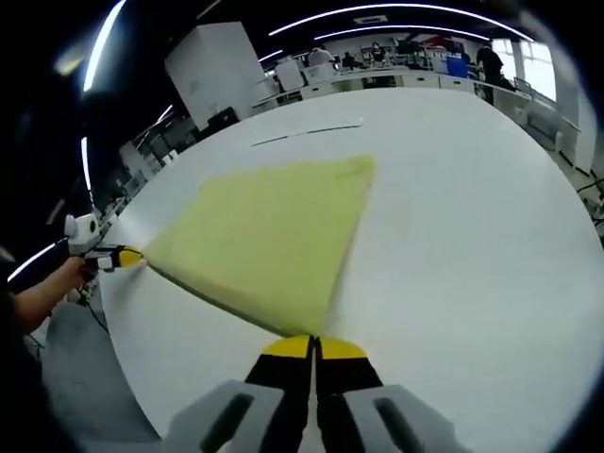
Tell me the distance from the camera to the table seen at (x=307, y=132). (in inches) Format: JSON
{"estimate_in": 16.0}
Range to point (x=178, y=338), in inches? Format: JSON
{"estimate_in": 6.1}
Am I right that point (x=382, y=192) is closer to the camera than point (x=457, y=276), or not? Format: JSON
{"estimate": false}
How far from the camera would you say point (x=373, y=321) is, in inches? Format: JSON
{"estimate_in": 4.7}
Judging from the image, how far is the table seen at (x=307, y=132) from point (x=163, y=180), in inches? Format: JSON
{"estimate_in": 33.1}
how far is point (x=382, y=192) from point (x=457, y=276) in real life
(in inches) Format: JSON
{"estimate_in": 4.7}
